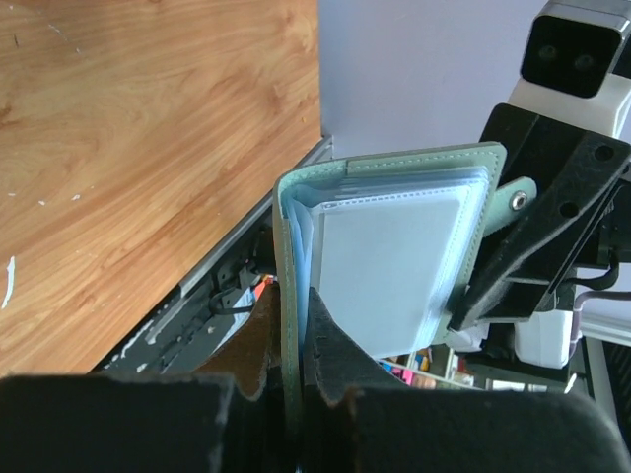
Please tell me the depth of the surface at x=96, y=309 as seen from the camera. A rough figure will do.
33 centimetres
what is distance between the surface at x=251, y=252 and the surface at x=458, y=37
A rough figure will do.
43 centimetres
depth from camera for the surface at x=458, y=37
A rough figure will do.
63 centimetres
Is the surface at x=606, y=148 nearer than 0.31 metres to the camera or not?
Yes
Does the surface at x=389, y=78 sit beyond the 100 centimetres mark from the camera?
No
